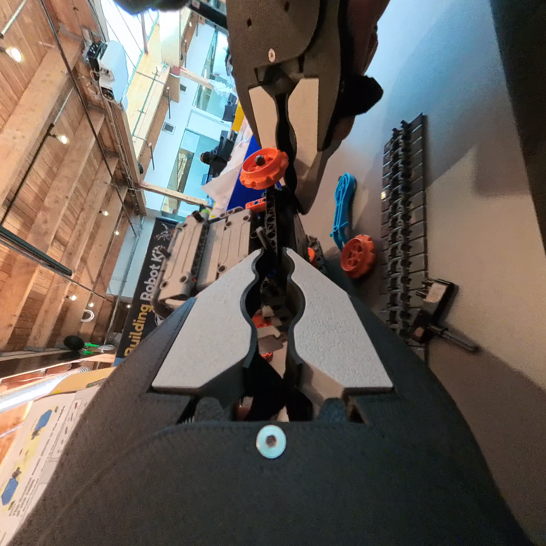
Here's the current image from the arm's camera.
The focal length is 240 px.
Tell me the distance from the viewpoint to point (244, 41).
roughly 6.2 inches
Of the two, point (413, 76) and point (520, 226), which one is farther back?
point (413, 76)
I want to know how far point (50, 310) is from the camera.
roughly 181.1 inches
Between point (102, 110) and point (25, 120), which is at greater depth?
point (102, 110)
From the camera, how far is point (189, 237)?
roughly 7.6 inches
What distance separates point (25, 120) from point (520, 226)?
roughly 188.8 inches
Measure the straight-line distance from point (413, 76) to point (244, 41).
roughly 6.2 inches
